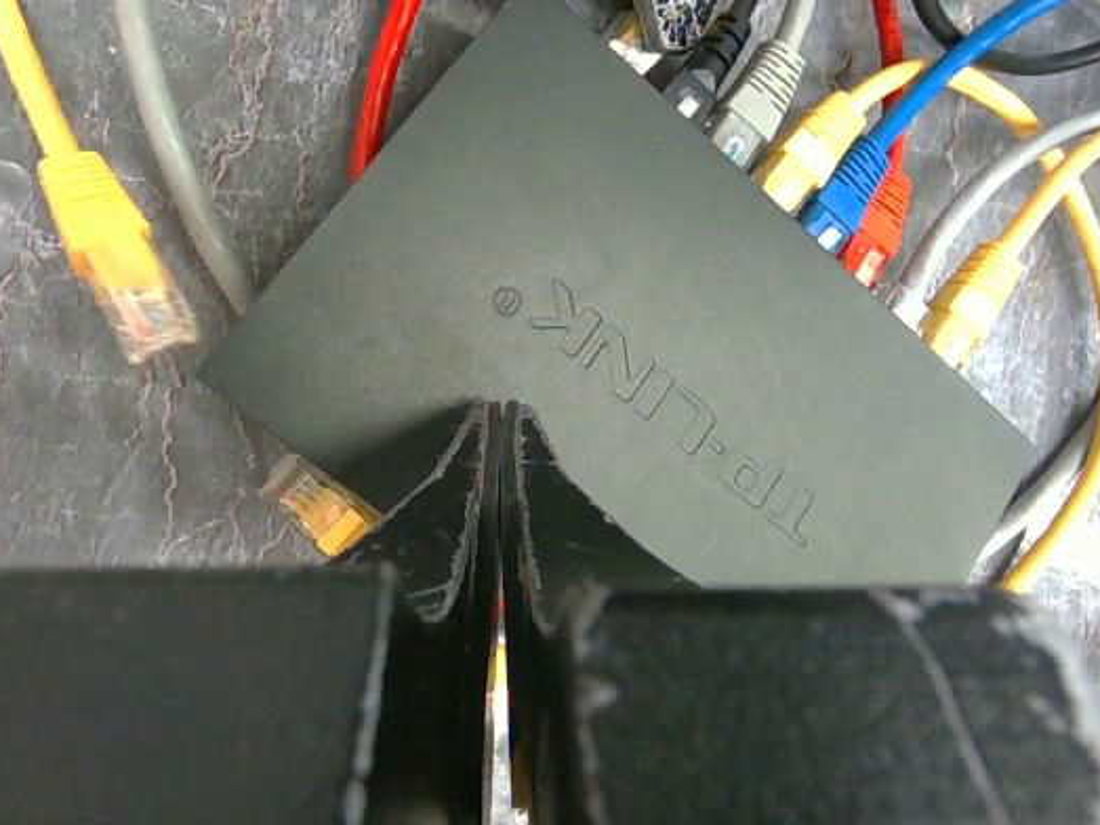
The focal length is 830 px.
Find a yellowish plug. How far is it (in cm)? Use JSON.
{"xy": [968, 304], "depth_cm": 19.4}
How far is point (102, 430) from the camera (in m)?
0.170
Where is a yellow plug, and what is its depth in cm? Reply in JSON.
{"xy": [104, 230], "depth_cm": 15.6}
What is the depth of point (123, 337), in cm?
16.1
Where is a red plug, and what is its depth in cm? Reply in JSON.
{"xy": [873, 245], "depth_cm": 19.3}
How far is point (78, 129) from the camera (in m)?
0.169
